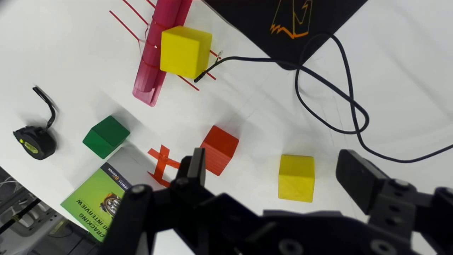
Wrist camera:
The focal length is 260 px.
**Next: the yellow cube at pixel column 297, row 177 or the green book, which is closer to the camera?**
The yellow cube

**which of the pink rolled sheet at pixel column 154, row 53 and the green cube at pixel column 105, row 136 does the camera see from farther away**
The green cube

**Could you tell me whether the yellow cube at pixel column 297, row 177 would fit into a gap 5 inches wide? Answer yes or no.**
Yes

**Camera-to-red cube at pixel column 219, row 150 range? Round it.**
15 inches

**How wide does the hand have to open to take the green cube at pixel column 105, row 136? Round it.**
3 inches

